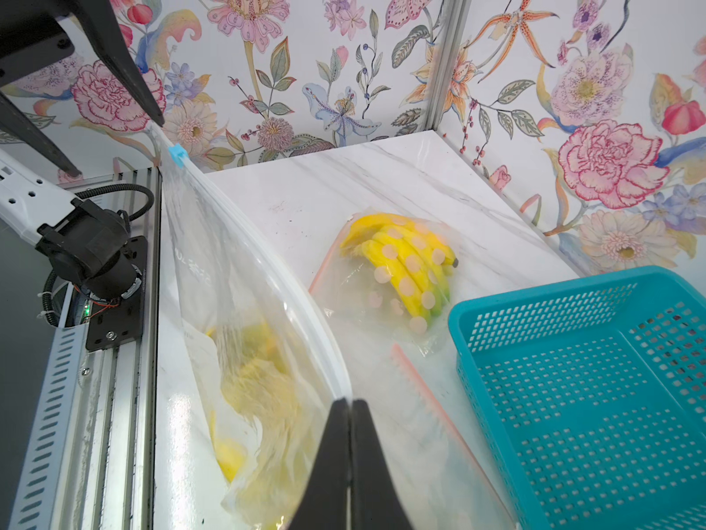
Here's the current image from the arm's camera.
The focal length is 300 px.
Q1. Distance from the point at (400, 182) to the point at (362, 351) (m)?
A1. 0.397

Q2. Which one is farther, camera-wise: the point at (362, 351) or the point at (400, 182)?
A2. point at (400, 182)

Q3. what is distance between the point at (88, 234) and the point at (425, 418)
Report lengths in m.
A3. 0.488

Q4. Tell me the distance from the viewpoint to the point at (249, 188). Report lengths in m.
A4. 0.649

